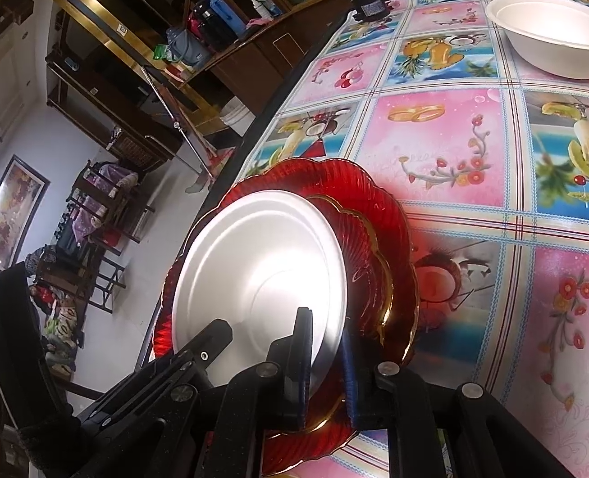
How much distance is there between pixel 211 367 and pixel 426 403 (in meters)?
0.133

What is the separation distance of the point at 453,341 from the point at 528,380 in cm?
4.8

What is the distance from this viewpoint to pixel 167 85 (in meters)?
1.776

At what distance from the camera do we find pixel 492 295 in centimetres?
11.7

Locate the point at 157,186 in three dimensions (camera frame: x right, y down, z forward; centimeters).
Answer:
(-172.7, -65.8, 315.4)

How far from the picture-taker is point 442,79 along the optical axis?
21.0 cm

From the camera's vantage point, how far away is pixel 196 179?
92.19 inches

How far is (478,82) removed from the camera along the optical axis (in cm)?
18.3

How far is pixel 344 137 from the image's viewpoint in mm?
248

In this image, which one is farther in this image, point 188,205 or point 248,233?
point 188,205

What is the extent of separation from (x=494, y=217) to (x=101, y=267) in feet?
12.021

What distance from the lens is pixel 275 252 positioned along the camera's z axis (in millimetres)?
182

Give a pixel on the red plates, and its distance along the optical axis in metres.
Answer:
(381, 250), 0.130 metres

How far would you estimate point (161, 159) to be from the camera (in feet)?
11.218

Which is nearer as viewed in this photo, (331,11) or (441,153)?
(441,153)

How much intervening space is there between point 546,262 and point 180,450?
0.177 meters

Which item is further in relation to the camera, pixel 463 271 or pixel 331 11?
pixel 331 11

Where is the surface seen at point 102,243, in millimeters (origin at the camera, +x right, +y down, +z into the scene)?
(-2305, 43, 2742)
